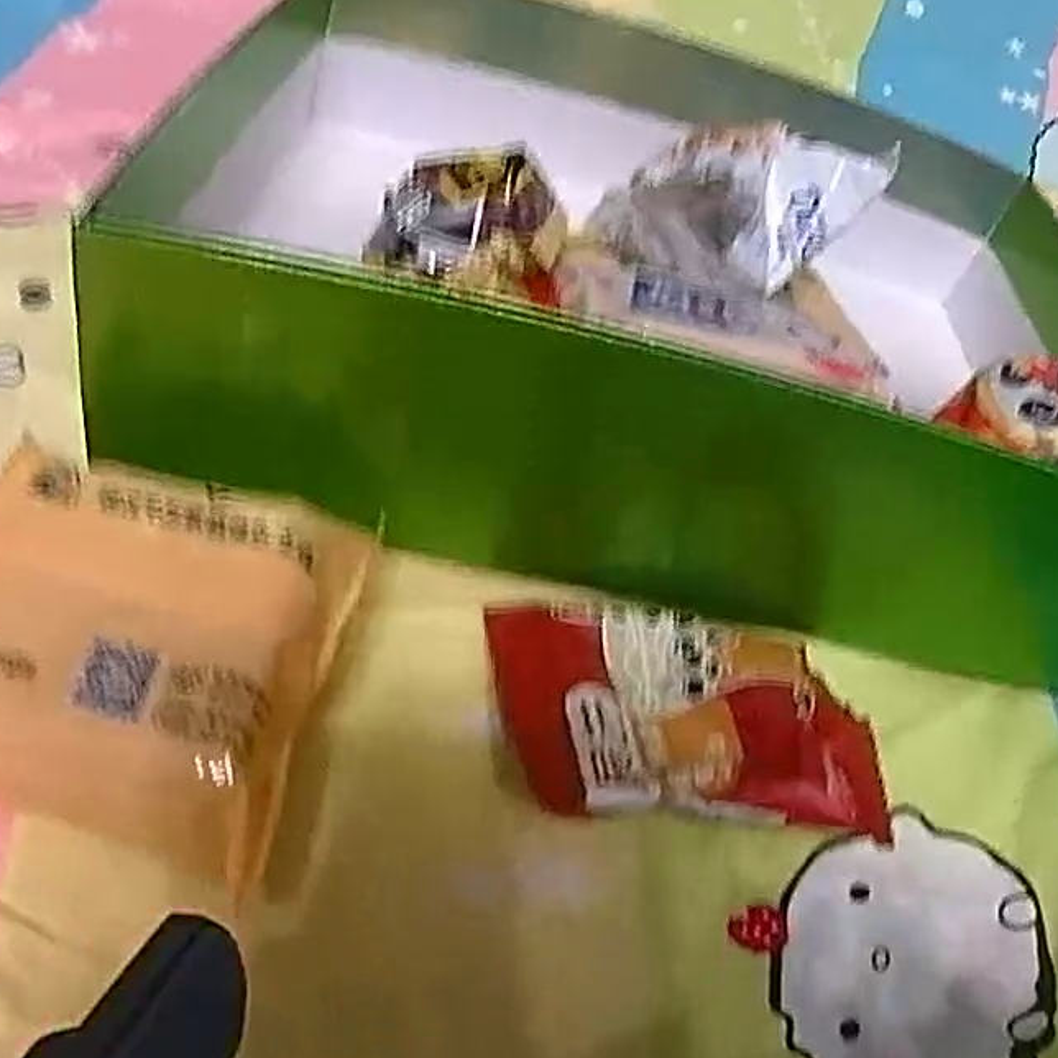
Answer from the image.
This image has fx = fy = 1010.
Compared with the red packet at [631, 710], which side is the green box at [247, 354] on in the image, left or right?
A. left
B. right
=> A.
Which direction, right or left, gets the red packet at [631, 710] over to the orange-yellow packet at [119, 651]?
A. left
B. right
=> A.
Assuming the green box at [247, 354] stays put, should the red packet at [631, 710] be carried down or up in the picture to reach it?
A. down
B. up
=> B.
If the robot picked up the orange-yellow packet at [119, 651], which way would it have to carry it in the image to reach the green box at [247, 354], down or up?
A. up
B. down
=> A.
